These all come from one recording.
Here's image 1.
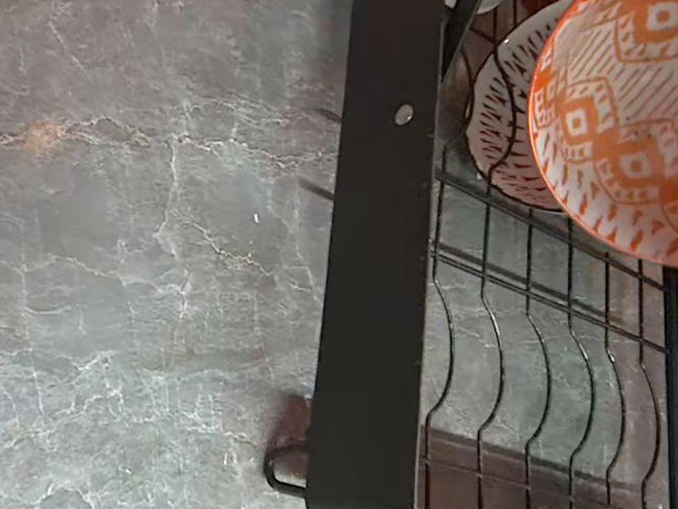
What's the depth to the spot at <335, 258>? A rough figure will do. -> Approximately 314 mm
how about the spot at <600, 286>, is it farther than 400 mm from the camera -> Yes
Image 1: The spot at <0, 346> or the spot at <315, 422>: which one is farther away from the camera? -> The spot at <315, 422>
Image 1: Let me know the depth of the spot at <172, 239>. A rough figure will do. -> Approximately 288 mm
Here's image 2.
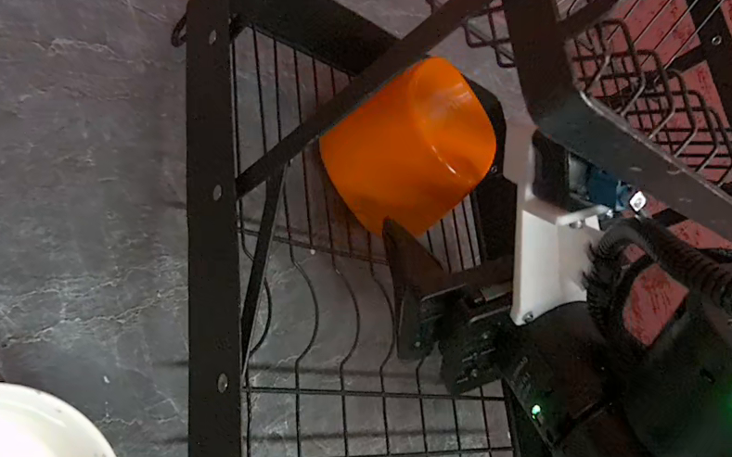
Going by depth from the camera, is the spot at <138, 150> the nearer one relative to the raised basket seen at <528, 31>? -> No
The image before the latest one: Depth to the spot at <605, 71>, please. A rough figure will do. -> Approximately 341 mm
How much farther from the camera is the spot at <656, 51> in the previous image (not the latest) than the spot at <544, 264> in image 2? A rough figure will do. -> 45 mm
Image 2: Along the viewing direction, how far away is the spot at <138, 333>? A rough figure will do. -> Approximately 336 mm
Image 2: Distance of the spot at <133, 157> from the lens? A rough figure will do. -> Approximately 372 mm
